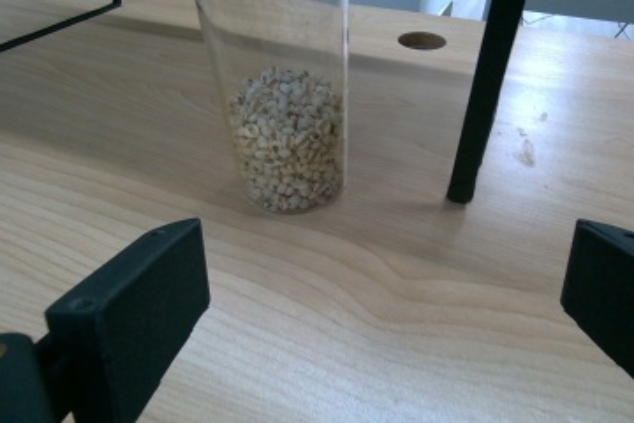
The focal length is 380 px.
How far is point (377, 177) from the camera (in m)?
0.239
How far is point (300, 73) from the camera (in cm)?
16.2
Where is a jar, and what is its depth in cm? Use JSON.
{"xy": [277, 39], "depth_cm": 15.0}
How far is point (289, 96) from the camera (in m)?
0.168
